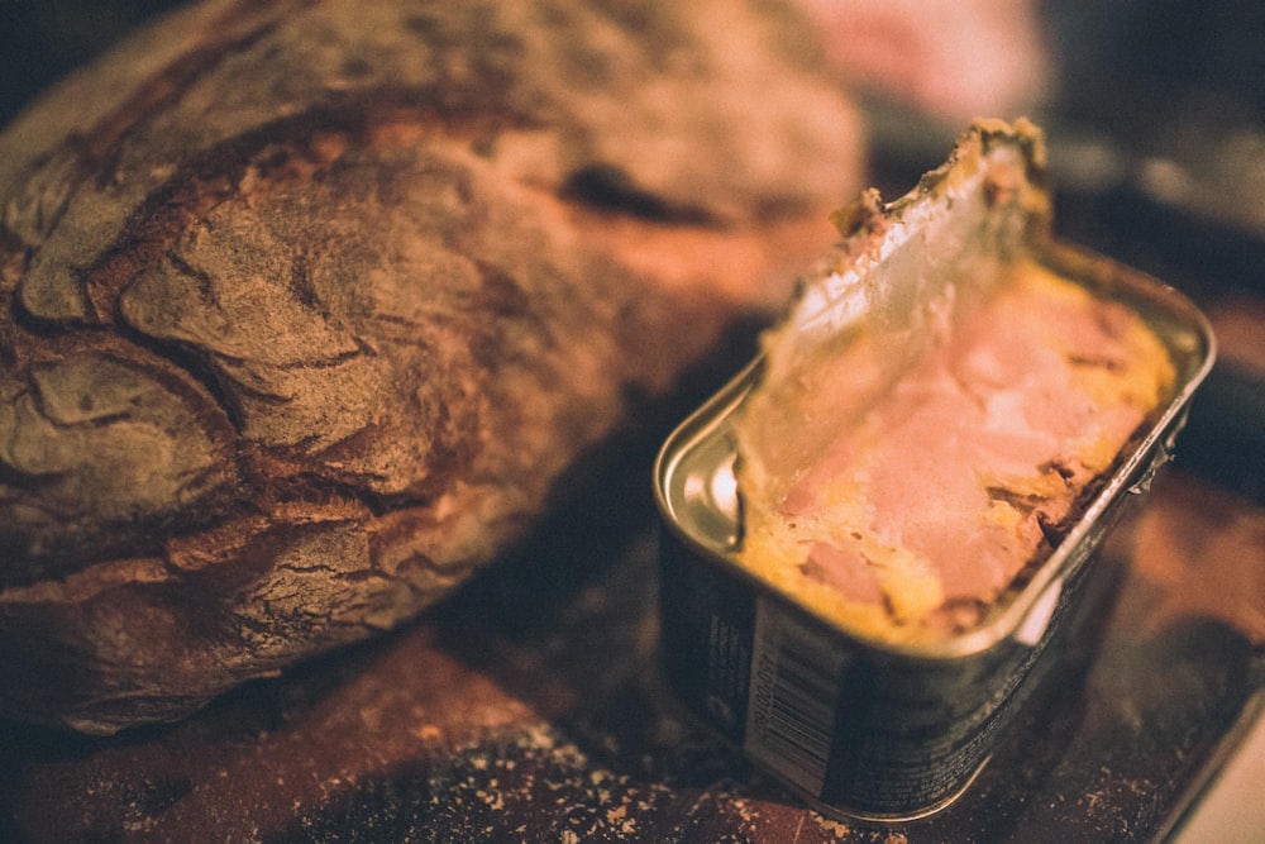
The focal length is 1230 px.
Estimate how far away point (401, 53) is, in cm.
24.0
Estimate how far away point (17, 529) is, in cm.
19.1
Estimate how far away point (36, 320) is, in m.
0.202
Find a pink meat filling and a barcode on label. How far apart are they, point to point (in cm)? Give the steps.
Pink meat filling: at (970, 453), depth ≈ 20.6 cm
Barcode on label: at (792, 695), depth ≈ 19.4 cm
Offset across the image ≈ 4.9 cm
Depth offset = 20.6 - 19.4 = 1.2 cm
Total distance = √(offset across the image² + depth offset²) = √(4.9² + 1.2²) = 5.0 cm
